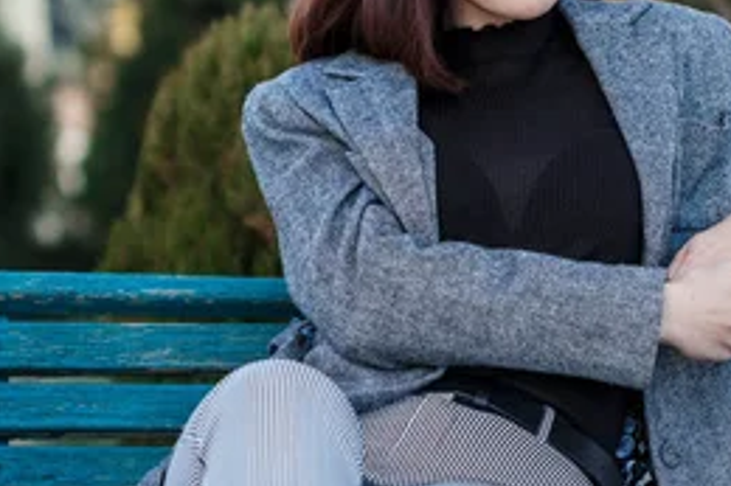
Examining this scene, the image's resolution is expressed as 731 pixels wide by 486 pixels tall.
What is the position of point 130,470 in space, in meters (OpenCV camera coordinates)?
(-0.31, 0.30, 3.64)

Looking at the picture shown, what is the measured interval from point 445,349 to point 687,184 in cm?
44

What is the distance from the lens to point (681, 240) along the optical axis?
137 inches

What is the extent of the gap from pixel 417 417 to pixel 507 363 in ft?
0.44

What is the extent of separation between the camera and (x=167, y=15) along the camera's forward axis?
43.6ft

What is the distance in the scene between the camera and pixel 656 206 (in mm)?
3416

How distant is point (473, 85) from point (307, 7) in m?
0.27

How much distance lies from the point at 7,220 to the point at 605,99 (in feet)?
35.6

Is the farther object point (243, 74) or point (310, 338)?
point (243, 74)

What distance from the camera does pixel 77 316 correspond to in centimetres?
373

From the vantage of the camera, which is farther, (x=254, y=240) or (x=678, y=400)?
(x=254, y=240)

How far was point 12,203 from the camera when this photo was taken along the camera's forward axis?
46.5 feet

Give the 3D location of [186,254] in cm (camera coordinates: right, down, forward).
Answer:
(-33, 2, 506)

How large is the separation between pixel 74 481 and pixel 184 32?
9.69 m

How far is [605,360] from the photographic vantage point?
3256mm

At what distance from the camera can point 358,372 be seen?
3.42 m

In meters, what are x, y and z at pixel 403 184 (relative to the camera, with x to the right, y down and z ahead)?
(0.05, -0.07, 3.39)

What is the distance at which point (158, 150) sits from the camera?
528 centimetres

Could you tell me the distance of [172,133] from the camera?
5.29 metres

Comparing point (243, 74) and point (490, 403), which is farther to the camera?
point (243, 74)

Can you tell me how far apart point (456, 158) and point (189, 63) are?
1878 mm
